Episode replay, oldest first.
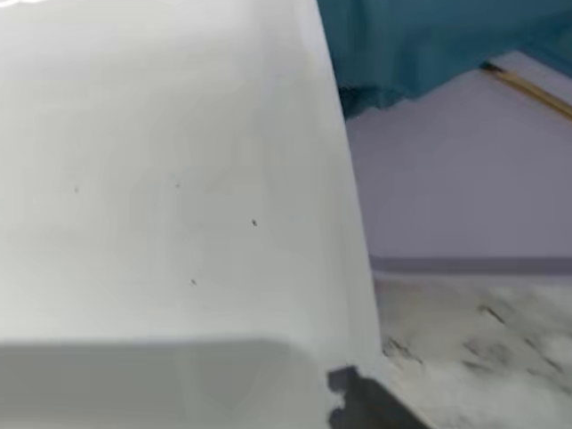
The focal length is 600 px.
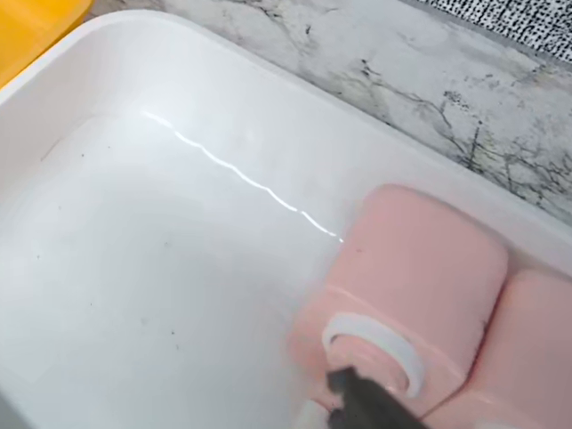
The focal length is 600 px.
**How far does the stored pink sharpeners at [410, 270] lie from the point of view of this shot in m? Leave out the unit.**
0.281

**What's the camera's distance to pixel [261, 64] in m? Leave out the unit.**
0.329

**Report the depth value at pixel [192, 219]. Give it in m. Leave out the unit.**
0.358

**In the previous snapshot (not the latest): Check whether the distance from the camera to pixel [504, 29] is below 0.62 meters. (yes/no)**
yes

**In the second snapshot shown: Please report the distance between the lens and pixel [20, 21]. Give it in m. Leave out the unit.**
0.403

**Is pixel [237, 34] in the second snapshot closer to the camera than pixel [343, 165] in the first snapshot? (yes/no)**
no

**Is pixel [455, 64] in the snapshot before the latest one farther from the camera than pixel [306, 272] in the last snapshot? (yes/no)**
no

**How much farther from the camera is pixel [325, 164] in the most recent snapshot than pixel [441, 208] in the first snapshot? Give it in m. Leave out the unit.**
0.058

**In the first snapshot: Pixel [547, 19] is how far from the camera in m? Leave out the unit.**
0.307

